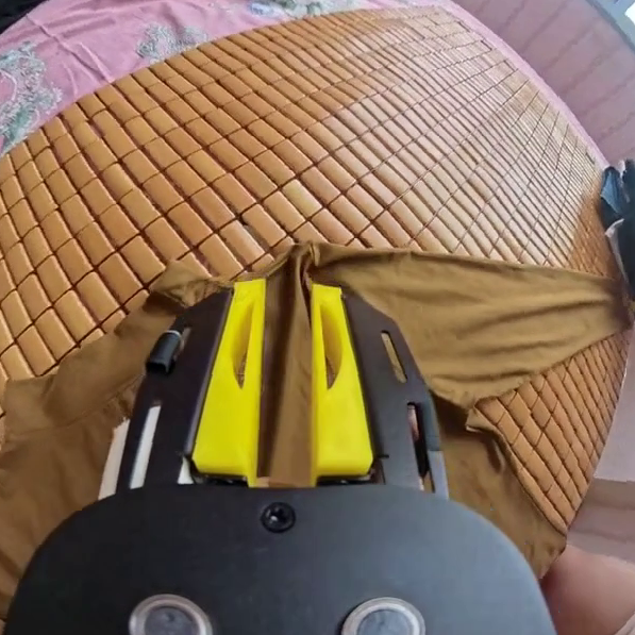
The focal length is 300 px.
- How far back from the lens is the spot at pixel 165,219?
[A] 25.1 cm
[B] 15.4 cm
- [A] 25.1 cm
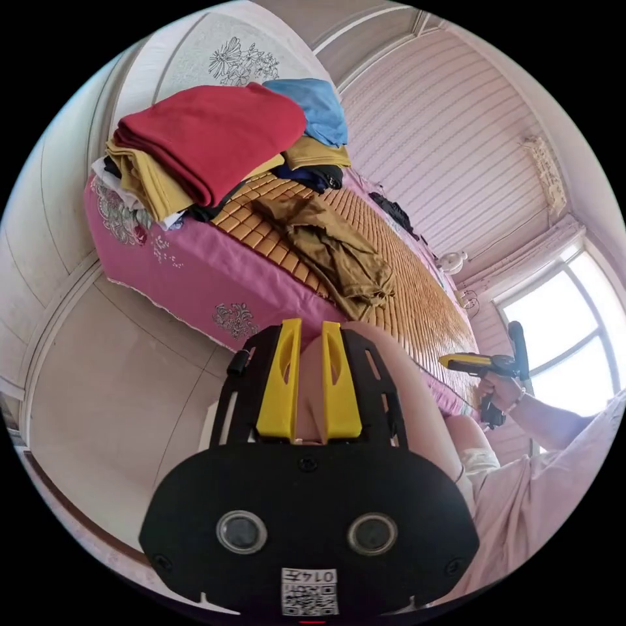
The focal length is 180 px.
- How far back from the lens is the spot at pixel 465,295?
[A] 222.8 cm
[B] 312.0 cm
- [A] 222.8 cm
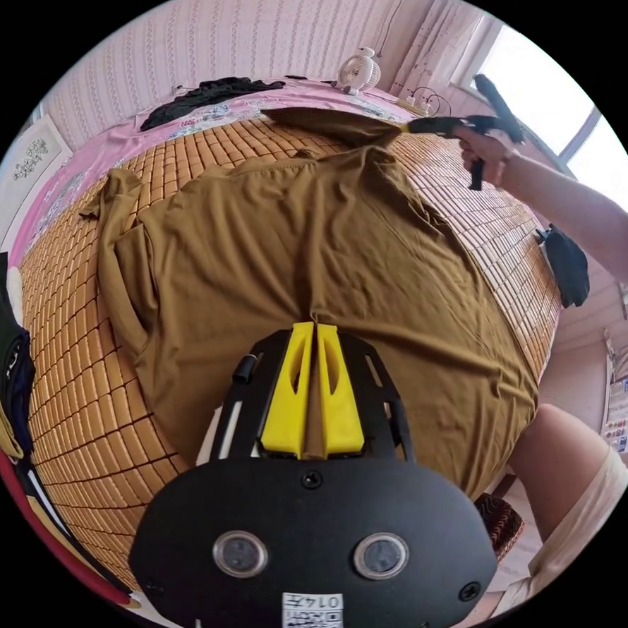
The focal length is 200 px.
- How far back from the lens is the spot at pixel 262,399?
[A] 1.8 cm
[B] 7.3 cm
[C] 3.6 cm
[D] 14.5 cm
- [B] 7.3 cm
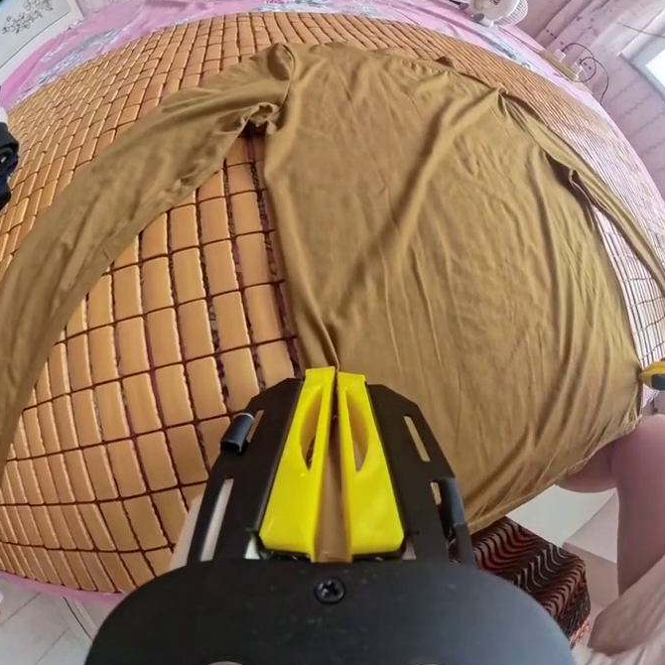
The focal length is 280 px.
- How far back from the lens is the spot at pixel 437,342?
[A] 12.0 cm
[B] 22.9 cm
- [B] 22.9 cm
